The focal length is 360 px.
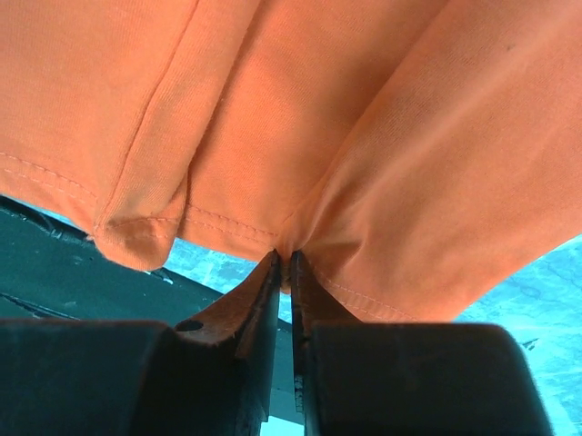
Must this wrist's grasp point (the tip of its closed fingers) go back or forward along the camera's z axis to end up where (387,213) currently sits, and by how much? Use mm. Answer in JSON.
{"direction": "back", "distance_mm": 22}

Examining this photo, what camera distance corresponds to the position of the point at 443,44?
84 millimetres

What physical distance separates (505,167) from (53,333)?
0.400ft

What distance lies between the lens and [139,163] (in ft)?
0.332

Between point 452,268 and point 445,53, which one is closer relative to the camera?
point 445,53

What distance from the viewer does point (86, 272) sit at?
0.170 meters

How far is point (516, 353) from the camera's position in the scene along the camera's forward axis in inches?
1.32

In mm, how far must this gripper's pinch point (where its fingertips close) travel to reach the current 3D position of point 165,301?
76

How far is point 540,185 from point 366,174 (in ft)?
0.189

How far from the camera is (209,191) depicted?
129mm

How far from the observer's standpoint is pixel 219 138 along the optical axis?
114 millimetres

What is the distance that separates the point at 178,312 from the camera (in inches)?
7.47

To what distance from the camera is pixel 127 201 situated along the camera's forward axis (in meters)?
0.109

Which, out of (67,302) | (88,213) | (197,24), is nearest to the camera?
(197,24)

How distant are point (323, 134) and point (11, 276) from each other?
0.169 meters

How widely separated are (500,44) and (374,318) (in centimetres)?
11.9

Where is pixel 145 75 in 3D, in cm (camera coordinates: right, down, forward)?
(-3.8, -3.5, 8.9)

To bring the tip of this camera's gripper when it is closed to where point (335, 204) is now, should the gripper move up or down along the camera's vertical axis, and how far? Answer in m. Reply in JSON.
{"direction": "up", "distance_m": 0.022}

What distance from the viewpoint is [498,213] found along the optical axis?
12.3 centimetres

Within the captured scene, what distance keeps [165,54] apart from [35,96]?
56mm

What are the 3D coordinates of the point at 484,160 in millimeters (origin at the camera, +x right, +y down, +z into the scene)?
(58, -18, 112)

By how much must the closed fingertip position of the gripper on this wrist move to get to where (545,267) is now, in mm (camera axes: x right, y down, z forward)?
(110, 3, 0)

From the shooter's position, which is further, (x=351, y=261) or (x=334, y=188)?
(x=351, y=261)

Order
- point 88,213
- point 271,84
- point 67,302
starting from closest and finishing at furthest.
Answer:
point 271,84, point 88,213, point 67,302

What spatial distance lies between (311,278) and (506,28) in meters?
0.081

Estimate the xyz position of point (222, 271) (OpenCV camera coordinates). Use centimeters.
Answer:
(-3.5, 2.6, 16.7)

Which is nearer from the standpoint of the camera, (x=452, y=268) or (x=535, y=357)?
(x=452, y=268)
